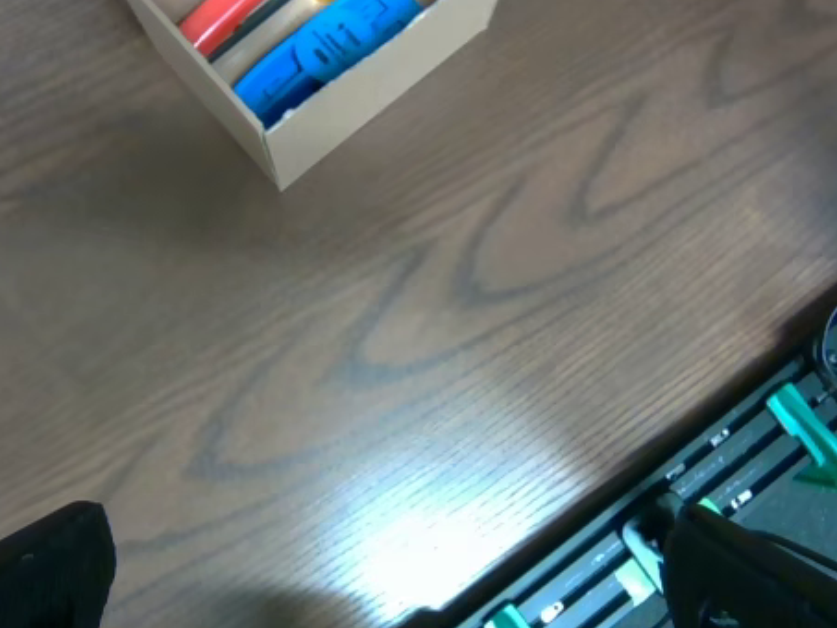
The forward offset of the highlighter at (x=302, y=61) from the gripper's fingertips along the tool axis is 13.9 inches.
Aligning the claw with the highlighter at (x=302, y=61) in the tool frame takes 2.1 inches left and 2.1 inches up.
